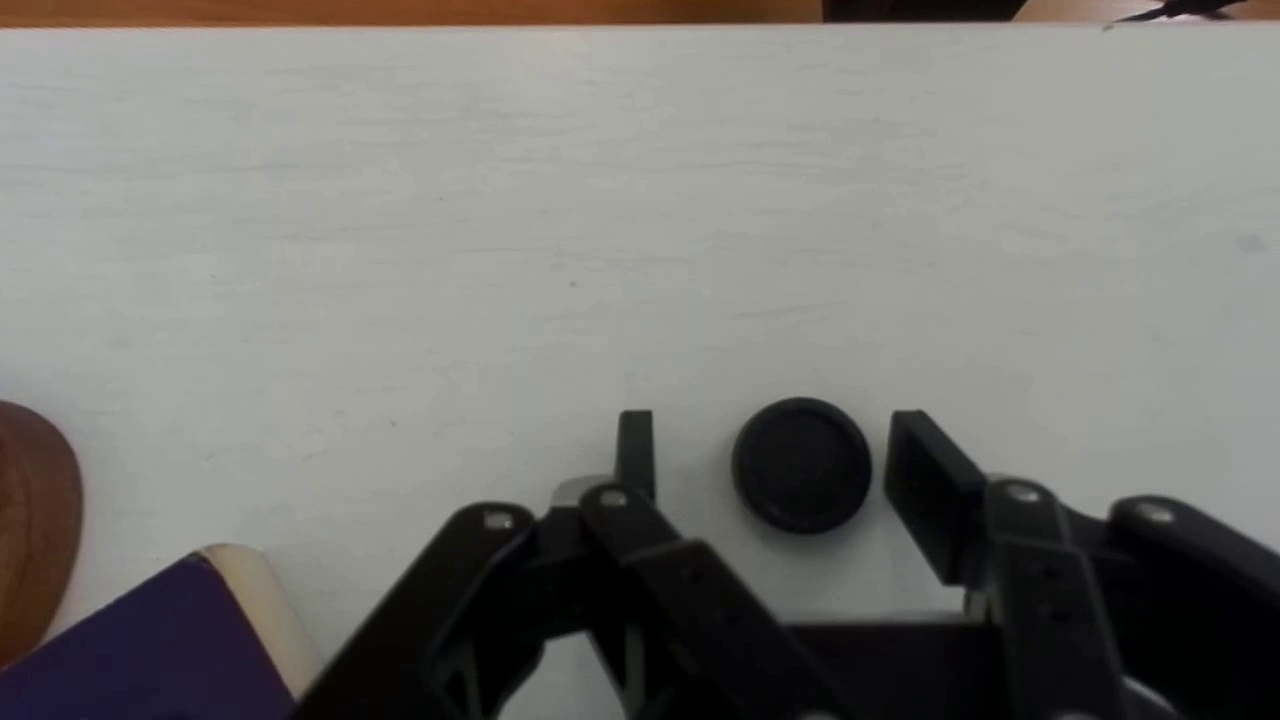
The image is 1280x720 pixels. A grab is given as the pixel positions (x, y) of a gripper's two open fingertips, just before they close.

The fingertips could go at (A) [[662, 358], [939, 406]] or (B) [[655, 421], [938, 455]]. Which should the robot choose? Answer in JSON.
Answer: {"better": "B", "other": "slips"}

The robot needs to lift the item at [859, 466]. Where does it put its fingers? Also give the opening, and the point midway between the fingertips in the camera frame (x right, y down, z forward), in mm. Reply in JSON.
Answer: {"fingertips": [[765, 358], [827, 582]], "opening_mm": 53, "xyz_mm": [35, 24, 171]}

